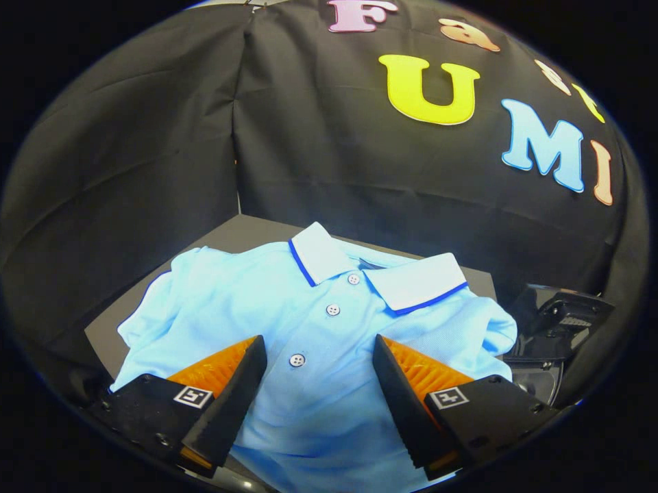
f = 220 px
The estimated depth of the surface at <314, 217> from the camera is 0.783 m.
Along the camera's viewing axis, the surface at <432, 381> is 0.079 m out.
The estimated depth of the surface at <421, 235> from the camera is 0.737 m.
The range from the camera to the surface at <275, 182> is 0.706 m.
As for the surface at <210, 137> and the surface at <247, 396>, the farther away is the surface at <210, 137>.
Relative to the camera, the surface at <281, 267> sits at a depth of 0.195 m.
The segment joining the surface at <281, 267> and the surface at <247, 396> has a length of 0.129 m.
